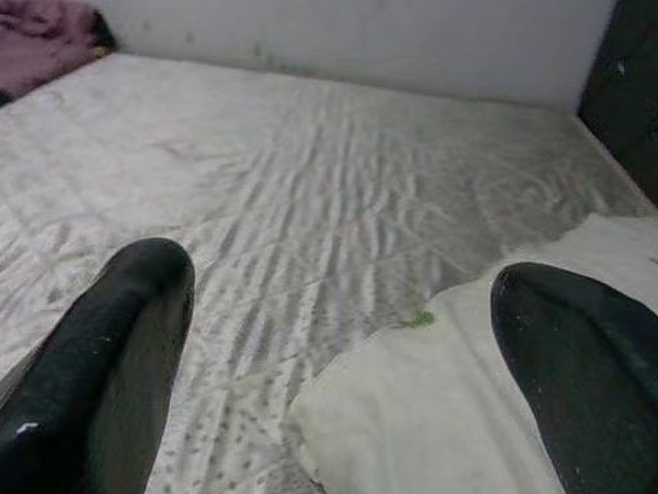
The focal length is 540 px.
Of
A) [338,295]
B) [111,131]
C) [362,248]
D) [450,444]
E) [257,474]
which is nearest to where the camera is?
[450,444]

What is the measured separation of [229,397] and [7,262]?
35.8 centimetres

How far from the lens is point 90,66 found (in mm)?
1303

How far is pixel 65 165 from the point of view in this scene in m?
0.88

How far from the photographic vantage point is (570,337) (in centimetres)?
7.9

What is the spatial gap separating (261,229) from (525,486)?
0.53 m

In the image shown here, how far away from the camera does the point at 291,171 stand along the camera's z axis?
944mm

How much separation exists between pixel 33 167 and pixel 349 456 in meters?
0.75

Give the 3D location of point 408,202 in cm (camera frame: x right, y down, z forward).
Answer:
(13.2, -7.5, 90.1)

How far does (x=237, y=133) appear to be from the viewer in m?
1.06

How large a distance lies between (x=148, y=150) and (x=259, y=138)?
0.21 meters

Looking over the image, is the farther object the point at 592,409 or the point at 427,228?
the point at 427,228

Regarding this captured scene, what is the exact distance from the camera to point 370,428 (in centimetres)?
38.8

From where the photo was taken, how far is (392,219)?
2.787ft

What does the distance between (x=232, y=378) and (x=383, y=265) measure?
285 mm

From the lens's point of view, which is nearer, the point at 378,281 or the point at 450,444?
the point at 450,444

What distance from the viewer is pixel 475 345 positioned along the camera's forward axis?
1.348 feet

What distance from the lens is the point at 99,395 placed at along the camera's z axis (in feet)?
0.20

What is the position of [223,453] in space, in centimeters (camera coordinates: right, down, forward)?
(-9.4, 18.3, 47.0)

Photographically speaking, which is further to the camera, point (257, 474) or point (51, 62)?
point (51, 62)

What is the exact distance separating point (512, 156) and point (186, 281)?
1108 mm

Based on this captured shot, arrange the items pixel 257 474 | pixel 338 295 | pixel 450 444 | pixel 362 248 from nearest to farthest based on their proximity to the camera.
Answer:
pixel 450 444, pixel 257 474, pixel 338 295, pixel 362 248

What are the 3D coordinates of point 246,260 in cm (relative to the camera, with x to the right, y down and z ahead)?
(-11.1, 1.7, 71.3)
